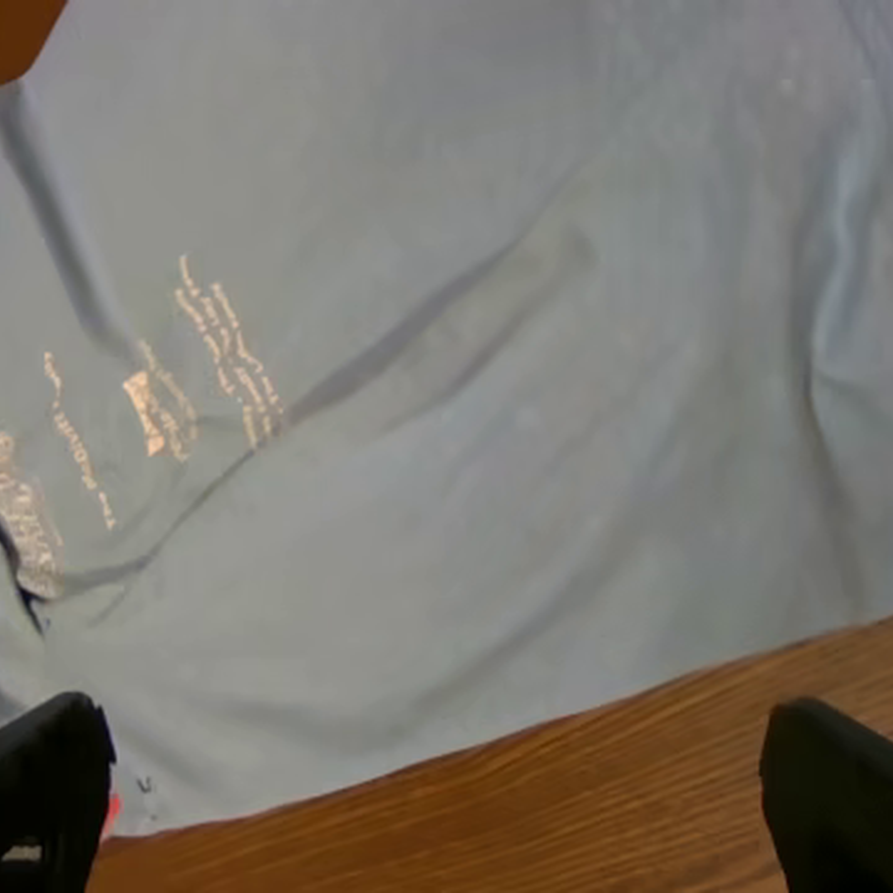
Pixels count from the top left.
- the fabric at (494, 350) forward separation from the gripper tips along the gripper's axis: 18.1 centimeters.
- required lateral move for the fabric at (494, 350): Right.
